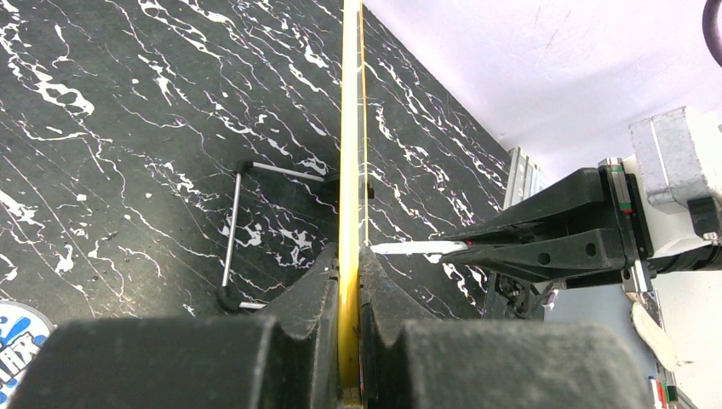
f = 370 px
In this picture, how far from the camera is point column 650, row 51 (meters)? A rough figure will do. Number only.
0.60
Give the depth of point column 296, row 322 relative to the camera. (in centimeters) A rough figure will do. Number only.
7
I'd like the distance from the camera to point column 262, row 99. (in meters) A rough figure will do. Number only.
0.45
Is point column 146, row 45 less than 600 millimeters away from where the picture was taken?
Yes
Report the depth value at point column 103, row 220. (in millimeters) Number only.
298
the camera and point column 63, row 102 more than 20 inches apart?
No
